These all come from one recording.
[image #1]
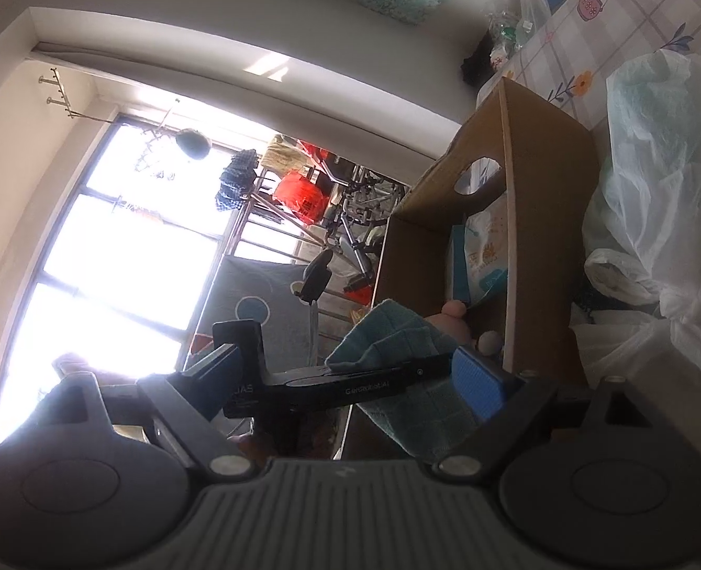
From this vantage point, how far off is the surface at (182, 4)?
138.0 centimetres

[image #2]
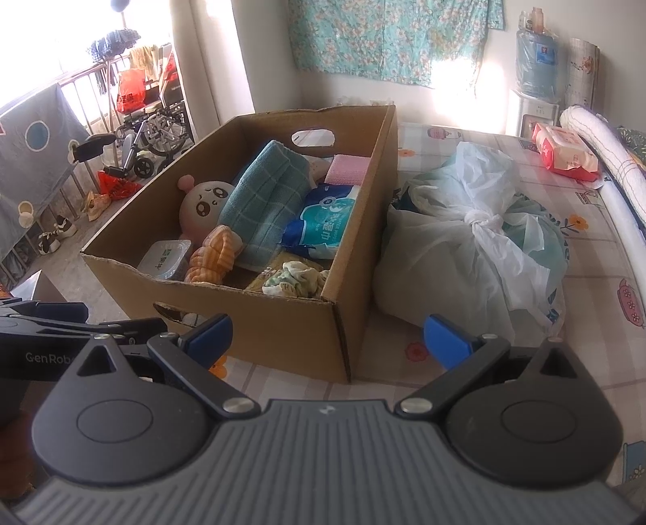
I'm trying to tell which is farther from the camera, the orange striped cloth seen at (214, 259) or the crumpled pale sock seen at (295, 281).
the orange striped cloth

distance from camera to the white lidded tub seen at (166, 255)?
31.3 centimetres

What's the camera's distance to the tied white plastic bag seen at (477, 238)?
24.2 centimetres

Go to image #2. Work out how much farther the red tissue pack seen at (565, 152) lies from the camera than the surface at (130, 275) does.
19.2 centimetres

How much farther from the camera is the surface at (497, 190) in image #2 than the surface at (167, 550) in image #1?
21.6 centimetres

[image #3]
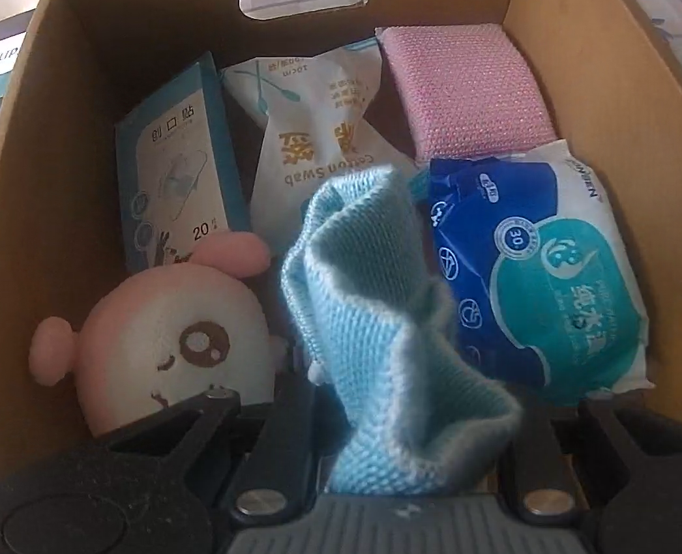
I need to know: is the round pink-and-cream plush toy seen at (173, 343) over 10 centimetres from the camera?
yes

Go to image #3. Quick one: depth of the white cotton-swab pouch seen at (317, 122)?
23.7 centimetres

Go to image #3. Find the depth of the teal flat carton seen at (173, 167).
24.2 centimetres

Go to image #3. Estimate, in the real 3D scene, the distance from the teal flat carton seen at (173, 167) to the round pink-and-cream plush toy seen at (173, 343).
11.0 centimetres

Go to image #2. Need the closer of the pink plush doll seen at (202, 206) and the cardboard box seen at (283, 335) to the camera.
the cardboard box

